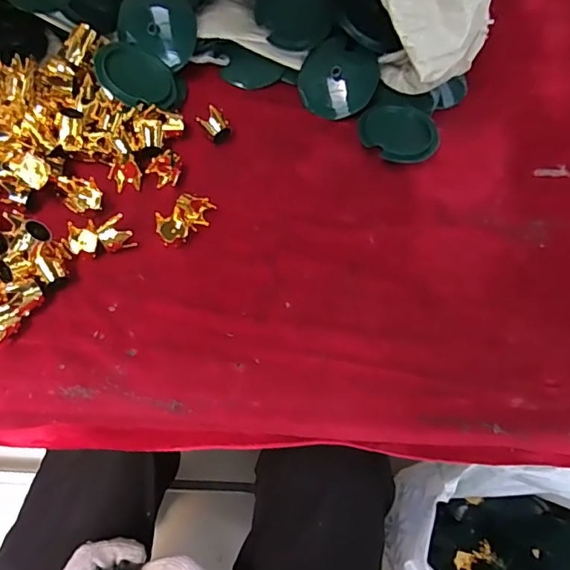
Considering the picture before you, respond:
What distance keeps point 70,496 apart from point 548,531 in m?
0.627

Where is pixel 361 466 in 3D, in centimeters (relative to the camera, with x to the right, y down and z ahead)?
(6.6, 16.0, 42.5)

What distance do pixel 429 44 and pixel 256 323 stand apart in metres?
0.275

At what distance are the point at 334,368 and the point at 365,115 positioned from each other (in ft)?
0.834

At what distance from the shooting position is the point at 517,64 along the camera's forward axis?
0.591 m

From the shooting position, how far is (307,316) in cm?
40.0

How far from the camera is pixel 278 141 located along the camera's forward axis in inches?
18.90

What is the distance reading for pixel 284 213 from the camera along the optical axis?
440 mm

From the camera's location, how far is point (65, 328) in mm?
359

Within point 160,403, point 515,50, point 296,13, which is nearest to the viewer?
point 160,403

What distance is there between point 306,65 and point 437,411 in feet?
1.164

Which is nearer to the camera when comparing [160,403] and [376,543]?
[160,403]

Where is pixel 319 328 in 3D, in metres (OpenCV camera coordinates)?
(0.027, 0.036, 0.397)

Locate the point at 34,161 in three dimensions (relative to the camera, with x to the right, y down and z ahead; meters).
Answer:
(-0.214, -0.104, 0.409)

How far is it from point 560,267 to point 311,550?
320 mm

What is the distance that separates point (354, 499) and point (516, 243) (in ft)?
0.872

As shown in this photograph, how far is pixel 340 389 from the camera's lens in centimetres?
37.5

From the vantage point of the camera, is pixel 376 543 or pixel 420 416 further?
pixel 376 543

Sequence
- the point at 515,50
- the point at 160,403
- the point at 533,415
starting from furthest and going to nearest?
the point at 515,50 > the point at 533,415 > the point at 160,403

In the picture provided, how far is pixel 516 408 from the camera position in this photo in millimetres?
385

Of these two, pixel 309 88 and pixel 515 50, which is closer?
pixel 309 88

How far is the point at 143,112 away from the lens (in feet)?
1.498

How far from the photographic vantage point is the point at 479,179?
49.6cm
